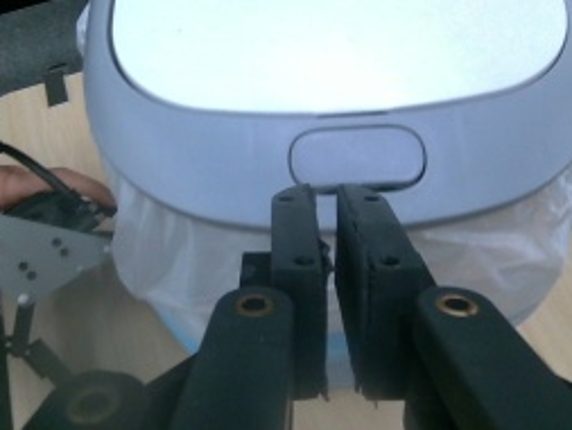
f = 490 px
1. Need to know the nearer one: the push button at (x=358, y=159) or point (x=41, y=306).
The push button at (x=358, y=159)
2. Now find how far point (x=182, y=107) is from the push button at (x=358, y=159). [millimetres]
60 mm
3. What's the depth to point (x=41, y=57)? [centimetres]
140.7 cm
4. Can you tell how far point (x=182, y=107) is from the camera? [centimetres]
15.9 cm
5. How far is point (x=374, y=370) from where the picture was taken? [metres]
0.083 m
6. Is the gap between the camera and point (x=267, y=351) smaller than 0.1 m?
Yes
